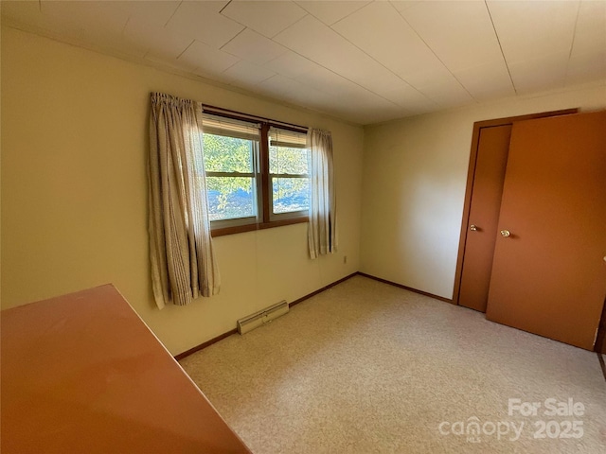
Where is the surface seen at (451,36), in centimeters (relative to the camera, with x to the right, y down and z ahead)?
(82, -106, 138)

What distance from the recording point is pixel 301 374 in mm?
1906

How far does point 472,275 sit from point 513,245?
557 mm

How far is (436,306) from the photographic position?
294 cm

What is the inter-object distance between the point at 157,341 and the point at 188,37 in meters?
1.56

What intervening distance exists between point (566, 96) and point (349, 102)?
6.12 feet

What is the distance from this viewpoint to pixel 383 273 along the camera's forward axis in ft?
12.1

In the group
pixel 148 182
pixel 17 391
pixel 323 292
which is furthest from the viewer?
pixel 323 292

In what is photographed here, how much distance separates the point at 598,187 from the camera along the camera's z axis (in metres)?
2.01

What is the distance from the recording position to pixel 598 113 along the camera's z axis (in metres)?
1.97

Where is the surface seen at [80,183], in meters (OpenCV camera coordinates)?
(-1.37, -0.27, 1.54)

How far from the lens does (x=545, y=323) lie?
7.64ft

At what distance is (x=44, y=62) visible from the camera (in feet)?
4.50

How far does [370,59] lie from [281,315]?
244cm

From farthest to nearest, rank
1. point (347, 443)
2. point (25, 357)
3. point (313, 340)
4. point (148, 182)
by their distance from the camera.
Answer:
point (313, 340) → point (148, 182) → point (347, 443) → point (25, 357)

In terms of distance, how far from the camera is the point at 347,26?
129cm

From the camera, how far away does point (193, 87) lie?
6.37 ft

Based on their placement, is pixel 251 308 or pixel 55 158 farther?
pixel 251 308

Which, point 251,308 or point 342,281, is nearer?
point 251,308

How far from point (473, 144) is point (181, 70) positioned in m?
2.85

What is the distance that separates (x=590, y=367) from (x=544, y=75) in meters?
2.30

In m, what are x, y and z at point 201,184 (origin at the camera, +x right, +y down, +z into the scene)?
(-0.79, -0.33, 1.95)
